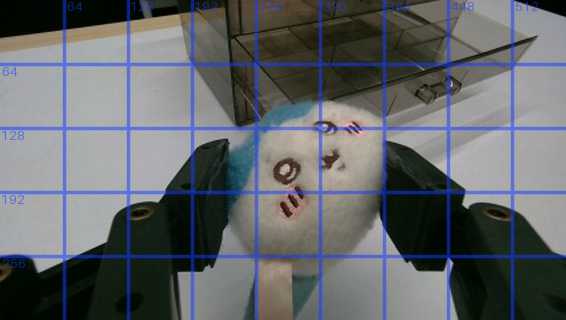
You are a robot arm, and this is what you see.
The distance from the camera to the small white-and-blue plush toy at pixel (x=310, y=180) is 2.9 inches.
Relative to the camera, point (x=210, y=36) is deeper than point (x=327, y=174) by 5.4 inches.
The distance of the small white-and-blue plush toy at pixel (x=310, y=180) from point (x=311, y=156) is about 0.3 inches.
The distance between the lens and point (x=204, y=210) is 2.8 inches.
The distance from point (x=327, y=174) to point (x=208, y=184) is 1.2 inches.
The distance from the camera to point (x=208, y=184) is 3.0 inches.
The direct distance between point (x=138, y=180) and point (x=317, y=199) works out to 6.0 inches.
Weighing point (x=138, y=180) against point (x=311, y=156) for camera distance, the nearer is point (x=311, y=156).
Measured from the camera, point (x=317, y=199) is 2.9 inches away.
